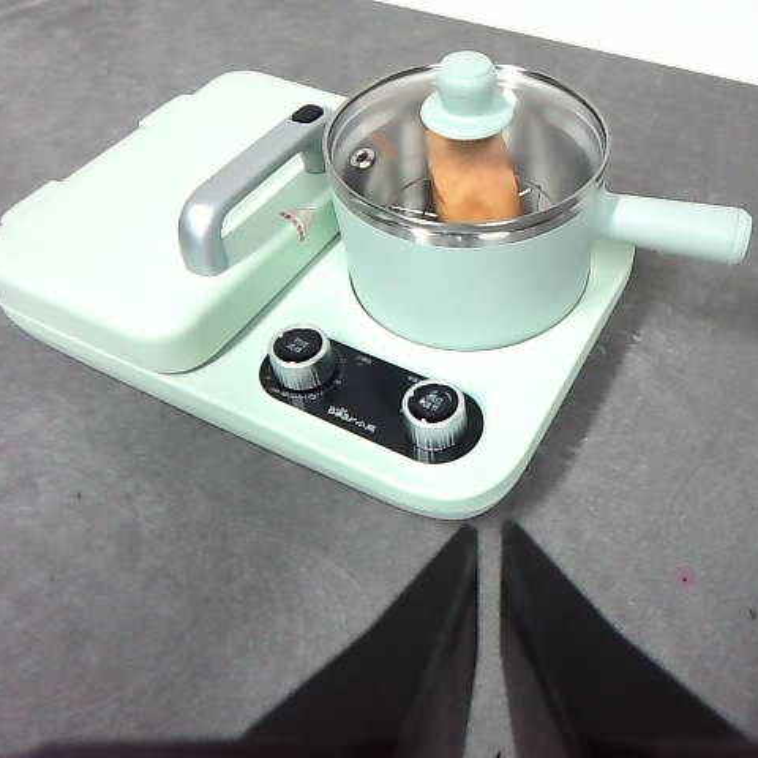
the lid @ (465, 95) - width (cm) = 9.9
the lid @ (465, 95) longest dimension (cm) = 15.6
